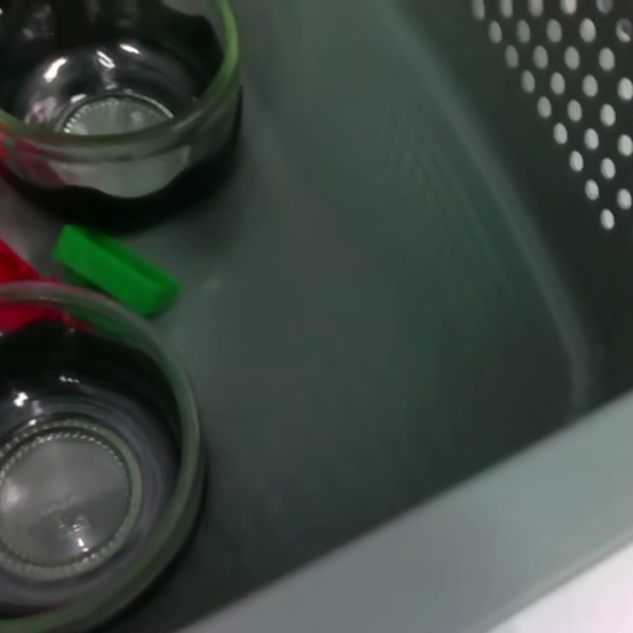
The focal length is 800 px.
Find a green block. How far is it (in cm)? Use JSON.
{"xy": [116, 271], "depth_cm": 21.9}
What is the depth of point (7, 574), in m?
0.190
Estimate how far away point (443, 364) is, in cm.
23.8
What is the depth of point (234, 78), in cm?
21.3
